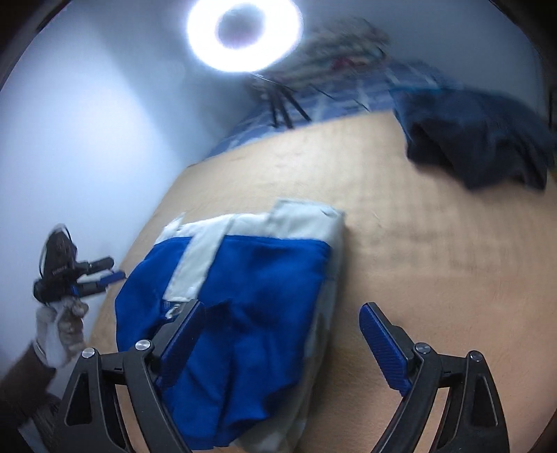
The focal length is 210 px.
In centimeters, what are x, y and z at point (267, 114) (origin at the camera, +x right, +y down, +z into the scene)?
(-4.1, -48.9, 75.2)

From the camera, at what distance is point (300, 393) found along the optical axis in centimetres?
14.0

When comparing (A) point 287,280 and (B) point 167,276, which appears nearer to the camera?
(A) point 287,280

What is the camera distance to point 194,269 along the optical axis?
0.241 metres

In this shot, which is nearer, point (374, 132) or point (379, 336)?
point (379, 336)

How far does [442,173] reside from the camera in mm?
210

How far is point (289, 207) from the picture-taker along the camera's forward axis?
246mm

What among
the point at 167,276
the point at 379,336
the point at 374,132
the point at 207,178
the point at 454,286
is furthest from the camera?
the point at 207,178

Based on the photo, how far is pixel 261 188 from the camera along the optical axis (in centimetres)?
36.1

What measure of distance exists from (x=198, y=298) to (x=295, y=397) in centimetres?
13.8

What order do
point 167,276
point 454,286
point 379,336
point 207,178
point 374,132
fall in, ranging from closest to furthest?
point 379,336
point 454,286
point 167,276
point 374,132
point 207,178

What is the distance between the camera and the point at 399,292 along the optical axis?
0.533 feet

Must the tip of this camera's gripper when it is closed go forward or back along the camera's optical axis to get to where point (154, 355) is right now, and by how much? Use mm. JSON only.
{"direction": "back", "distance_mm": 69}

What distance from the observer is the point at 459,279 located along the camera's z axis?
13.8cm

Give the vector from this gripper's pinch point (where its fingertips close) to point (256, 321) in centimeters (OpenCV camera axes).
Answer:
(-2.0, 3.6, 4.9)

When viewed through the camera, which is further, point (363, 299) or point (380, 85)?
point (380, 85)

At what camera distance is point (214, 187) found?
451 mm

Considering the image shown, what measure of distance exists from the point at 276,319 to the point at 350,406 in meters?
0.098

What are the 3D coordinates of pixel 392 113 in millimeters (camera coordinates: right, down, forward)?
(246, -267, 355)

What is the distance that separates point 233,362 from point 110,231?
0.600m

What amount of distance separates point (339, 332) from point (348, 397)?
0.060 metres

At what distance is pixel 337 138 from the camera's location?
1.205 feet

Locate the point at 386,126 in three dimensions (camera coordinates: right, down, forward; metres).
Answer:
(0.207, -0.214, 0.332)

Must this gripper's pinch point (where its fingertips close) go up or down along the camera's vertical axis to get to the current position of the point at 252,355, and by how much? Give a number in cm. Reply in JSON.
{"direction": "down", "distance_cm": 6.0}

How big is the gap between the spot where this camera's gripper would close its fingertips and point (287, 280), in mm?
55

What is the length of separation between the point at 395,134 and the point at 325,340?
345 millimetres

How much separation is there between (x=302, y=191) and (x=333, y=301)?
0.173 meters
